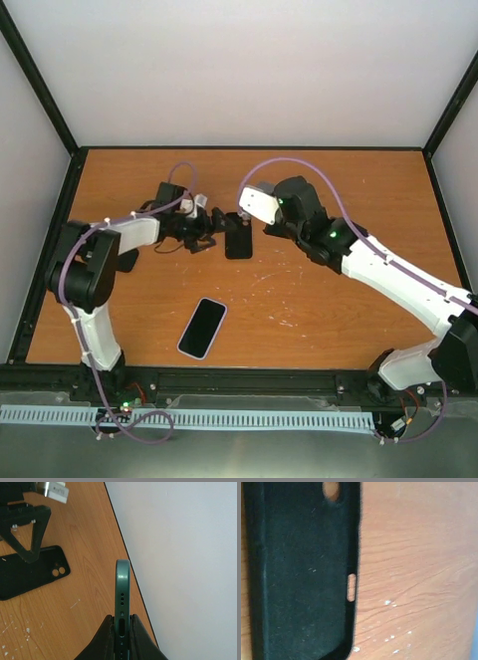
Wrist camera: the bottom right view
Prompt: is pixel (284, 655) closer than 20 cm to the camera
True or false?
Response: true

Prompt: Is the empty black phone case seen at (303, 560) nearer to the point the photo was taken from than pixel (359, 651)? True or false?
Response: true

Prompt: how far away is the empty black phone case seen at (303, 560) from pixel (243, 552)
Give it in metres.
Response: 0.034 m

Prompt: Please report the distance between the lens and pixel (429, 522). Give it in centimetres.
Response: 29.9 cm

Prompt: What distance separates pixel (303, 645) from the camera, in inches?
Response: 6.0 in

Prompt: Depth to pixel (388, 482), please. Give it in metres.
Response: 0.214 m

